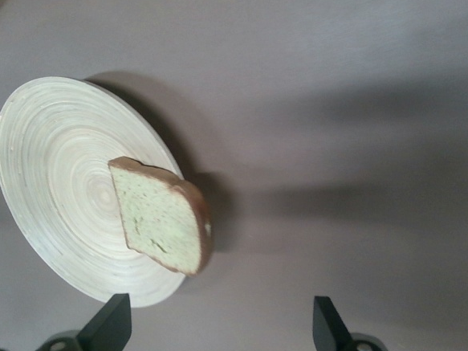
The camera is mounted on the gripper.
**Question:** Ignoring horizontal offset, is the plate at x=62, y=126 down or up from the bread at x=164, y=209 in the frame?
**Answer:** up

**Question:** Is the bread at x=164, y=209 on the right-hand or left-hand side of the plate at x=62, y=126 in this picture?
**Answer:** right

